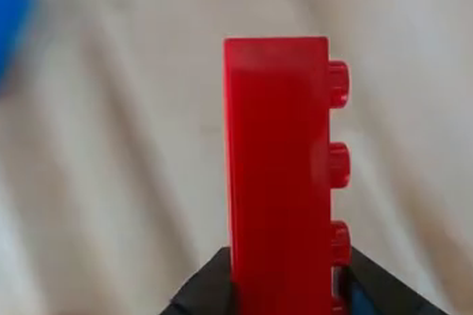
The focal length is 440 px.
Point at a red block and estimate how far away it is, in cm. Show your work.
Position in the image: (279, 204)
Edges: (229, 207), (331, 205)
Span in pixels = √((331 − 229)² + (207 − 205)²) = 102 px
Real span ≈ 2.0 cm
Depth = focal length × real span ÷ span in pixels = 440 × 2.0 ÷ 102 = 8.6 cm
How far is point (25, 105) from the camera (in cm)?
23.0
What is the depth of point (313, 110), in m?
0.084
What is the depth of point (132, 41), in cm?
21.3
